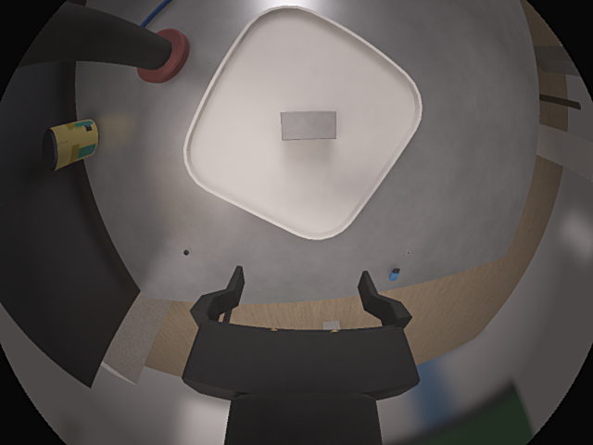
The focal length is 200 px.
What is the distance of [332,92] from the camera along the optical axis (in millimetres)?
224

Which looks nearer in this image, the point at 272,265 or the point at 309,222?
the point at 309,222

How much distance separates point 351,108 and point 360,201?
5.56 inches

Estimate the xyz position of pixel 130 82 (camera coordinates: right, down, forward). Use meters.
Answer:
(-0.273, -0.229, 0.185)

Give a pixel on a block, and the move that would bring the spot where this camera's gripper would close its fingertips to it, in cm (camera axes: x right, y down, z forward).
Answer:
(308, 125), offset (0.9, -16.0, 6.7)

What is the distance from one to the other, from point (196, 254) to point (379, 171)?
0.352 m

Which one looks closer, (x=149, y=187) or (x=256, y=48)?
(x=256, y=48)

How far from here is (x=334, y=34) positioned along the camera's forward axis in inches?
7.12

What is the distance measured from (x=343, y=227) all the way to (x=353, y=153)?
4.56 inches

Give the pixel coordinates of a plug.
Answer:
(394, 274)

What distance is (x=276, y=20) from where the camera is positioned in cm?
16.8

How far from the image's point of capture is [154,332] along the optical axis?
920 mm

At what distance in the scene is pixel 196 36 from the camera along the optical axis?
17.0 cm

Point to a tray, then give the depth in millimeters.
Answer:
(301,78), 214 millimeters

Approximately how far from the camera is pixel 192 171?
25.9 centimetres

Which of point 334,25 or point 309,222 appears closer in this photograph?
point 334,25

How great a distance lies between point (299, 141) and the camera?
0.256m

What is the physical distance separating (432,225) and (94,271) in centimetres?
76.1

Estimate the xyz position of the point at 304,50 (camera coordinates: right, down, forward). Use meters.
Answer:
(0.010, -0.227, 0.194)

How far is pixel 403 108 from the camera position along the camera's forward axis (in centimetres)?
23.1
